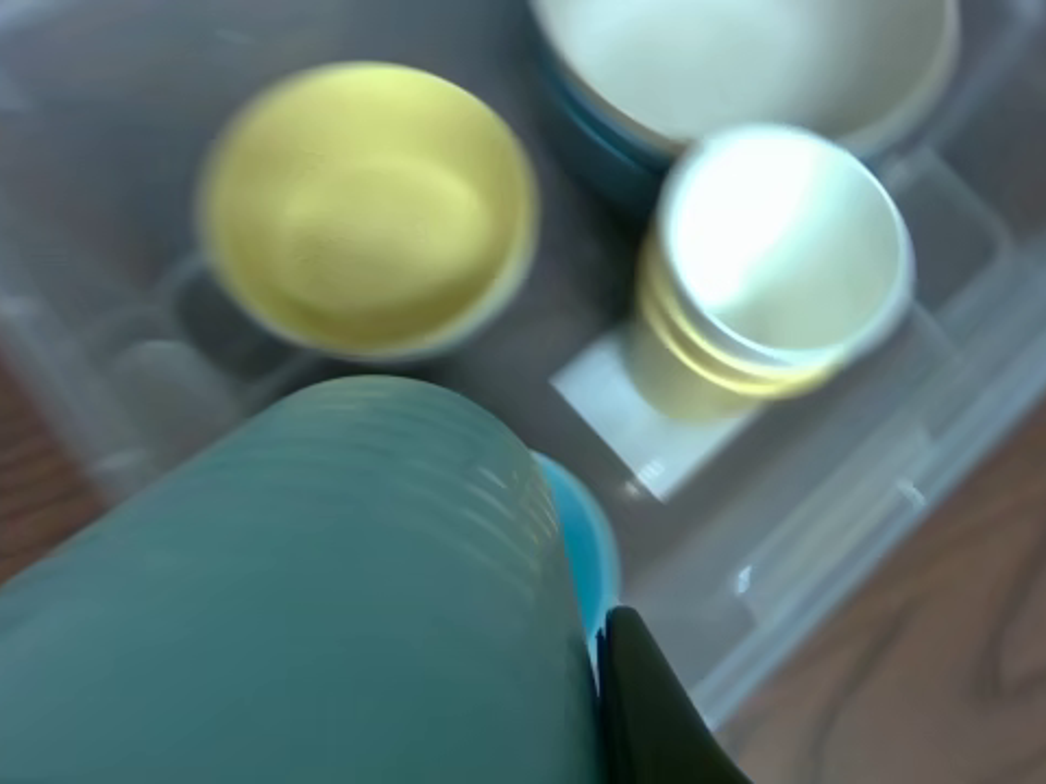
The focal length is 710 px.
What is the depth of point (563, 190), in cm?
35.1
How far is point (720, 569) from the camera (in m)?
0.307
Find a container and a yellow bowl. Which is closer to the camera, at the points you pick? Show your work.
Container: at (774, 292), depth ≈ 21.9 cm
Yellow bowl: at (369, 221), depth ≈ 30.9 cm
Depths: 21.9 < 30.9
Closer to the camera: container
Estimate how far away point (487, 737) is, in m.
0.061
